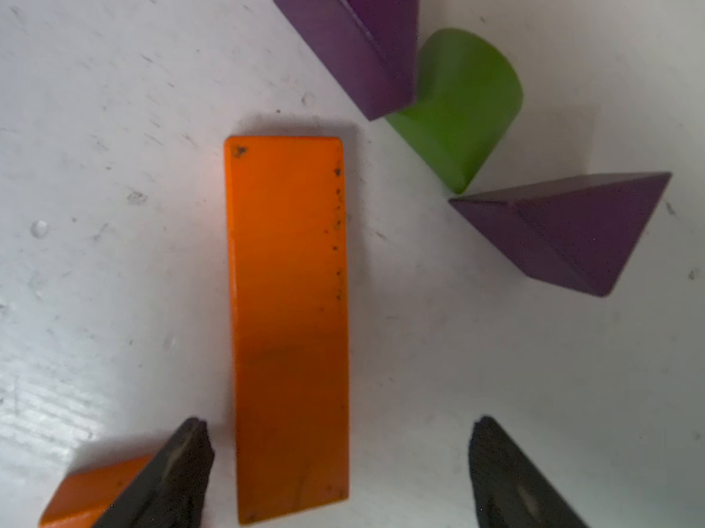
* **grip width for the orange block at (288, 290):** 0.029 meters
* **the orange block at (288, 290) end-to-end length:** 0.089 meters
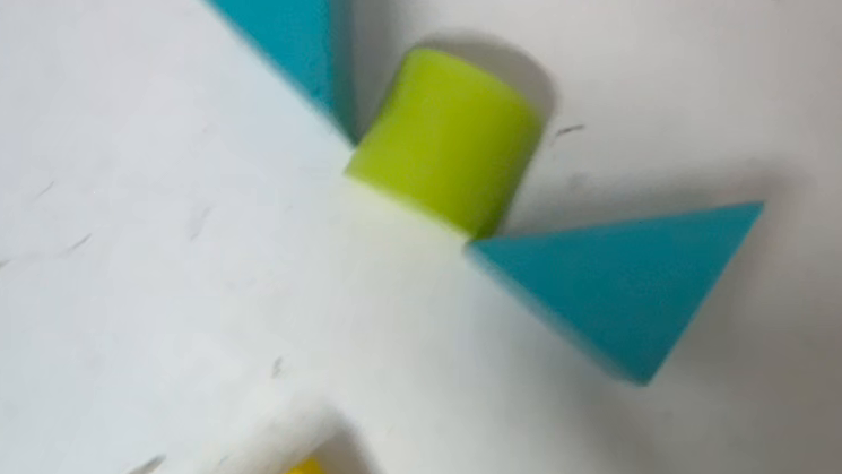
* **grip width for the small cylinder block at (446, 139):** 0.033 meters
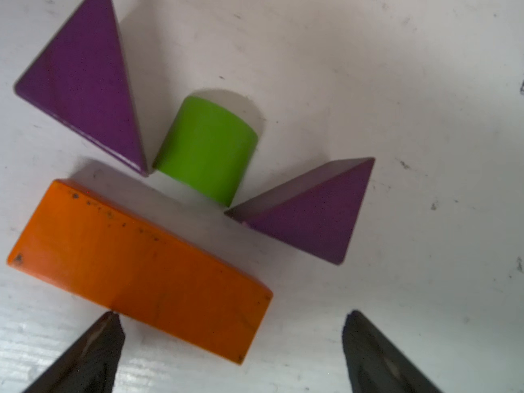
* **grip width for the green cylinder at (206, 147):** 0.033 meters
